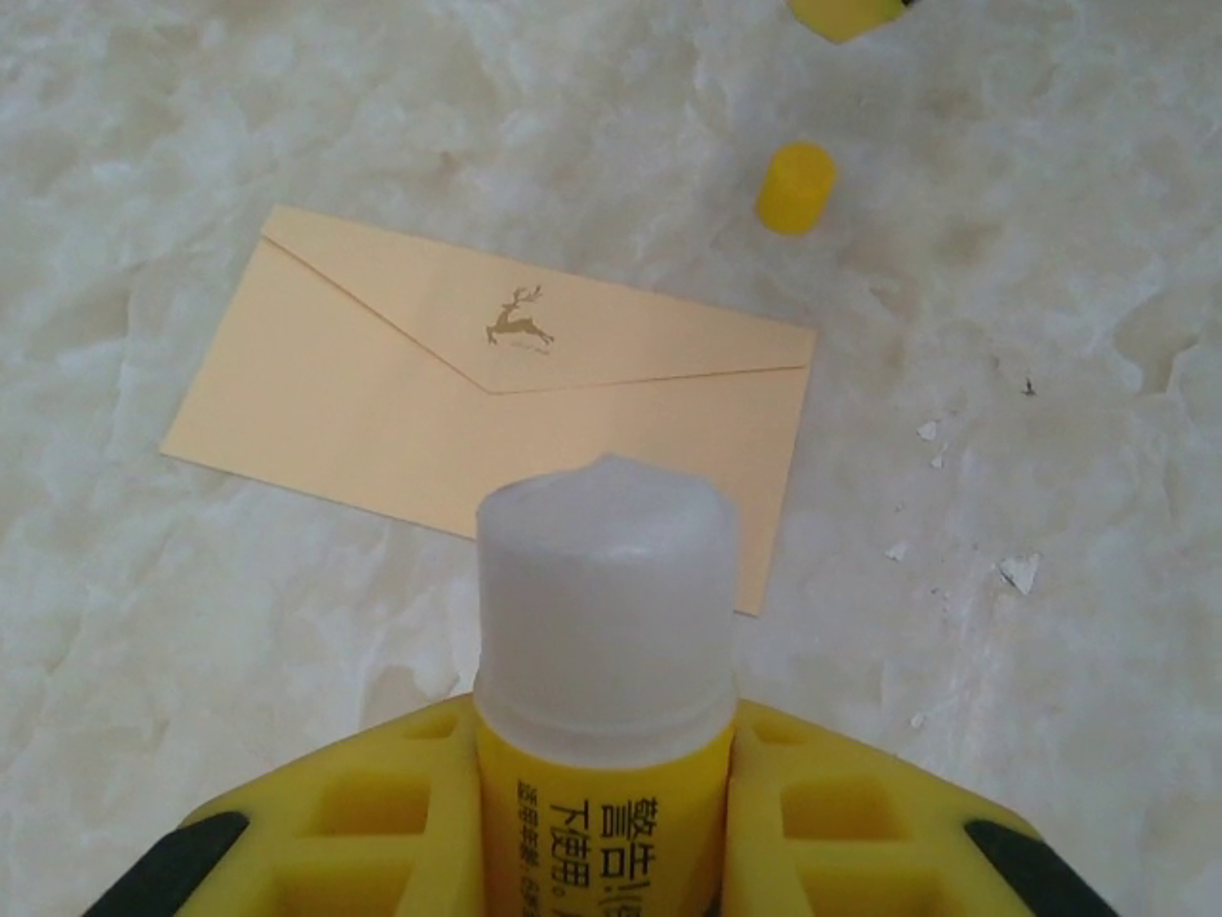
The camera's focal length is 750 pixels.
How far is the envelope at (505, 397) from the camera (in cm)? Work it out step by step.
Real span ≈ 21.9 cm
Edges: (222, 321), (788, 474)
Span in the image = √((788 - 222)² + (474 - 321)²) = 586 px
Depth = focal length · real span / span in the image = 750 · 21.9 / 586 = 28.0 cm
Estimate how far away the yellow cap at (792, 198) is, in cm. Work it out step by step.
Real span ≈ 3.3 cm
Edges: (780, 231), (813, 146)
Span in the image = √((813 - 780)² + (231 - 146)²) = 91 px
Depth = focal length · real span / span in the image = 750 · 3.3 / 91 = 27.2 cm
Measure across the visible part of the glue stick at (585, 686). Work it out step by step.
Real span ≈ 2.4 cm
Edges: (476, 686), (734, 686)
Span in the image = 734 - 476 = 258 px
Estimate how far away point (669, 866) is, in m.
0.067
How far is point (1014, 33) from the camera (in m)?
0.330
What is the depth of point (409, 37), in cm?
33.1
